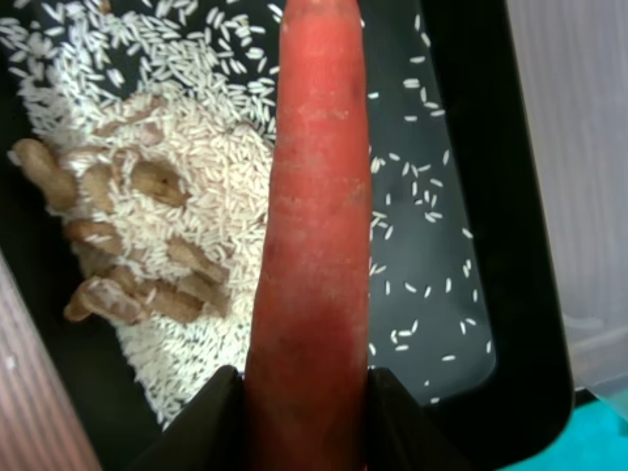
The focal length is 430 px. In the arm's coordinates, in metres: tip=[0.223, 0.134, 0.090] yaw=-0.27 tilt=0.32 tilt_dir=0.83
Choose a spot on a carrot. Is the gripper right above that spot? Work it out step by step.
Carrot: pixel (306, 359)
Where the gripper would land: (299, 387)
Offset right in the image ~ 0.000 m
Offset up in the image ~ 0.012 m
Image right, in the arm's axes = (cos(yaw), sin(yaw)) = (cos(-0.27), sin(-0.27)) = (0.964, -0.267)
Image up, in the arm's axes = (-sin(yaw), cos(yaw)) = (0.267, 0.964)
Move = offset right * image right + offset up * image up = 0.000 * (0.964, -0.267) + 0.012 * (0.267, 0.964) = (0.003, 0.012) m
Target = tip + move = (0.223, 0.134) + (0.003, 0.012) = (0.226, 0.146) m
Length of the move = sqrt(0.003**2 + 0.012**2) = 0.012 m
Lined up (within 0.02 m)? 0.012 < 0.02, so yes
